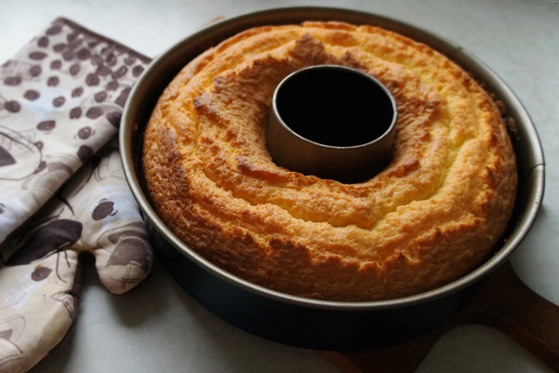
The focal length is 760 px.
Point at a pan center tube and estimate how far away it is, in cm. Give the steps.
Pixel: (331, 124)
Endpoints: (270, 114), (394, 133)
Span in pixels = √((394 - 270)² + (133 - 114)²) = 125 px
Physical span ≈ 8.2 cm
Depth = focal length × physical span / span in pixels = 760 × 8.2 / 125 = 49.9 cm
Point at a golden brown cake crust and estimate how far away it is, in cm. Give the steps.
Pixel: (329, 214)
Endpoints: (145, 145), (513, 193)
Span in pixels = √((513 - 145)² + (193 - 145)²) = 371 px
Physical span ≈ 22.3 cm
Depth = focal length × physical span / span in pixels = 760 × 22.3 / 371 = 45.7 cm
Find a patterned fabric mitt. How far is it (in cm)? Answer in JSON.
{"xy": [42, 274], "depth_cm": 49.3}
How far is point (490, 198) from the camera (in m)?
0.450
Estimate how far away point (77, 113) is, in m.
0.569
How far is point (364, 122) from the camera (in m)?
0.508
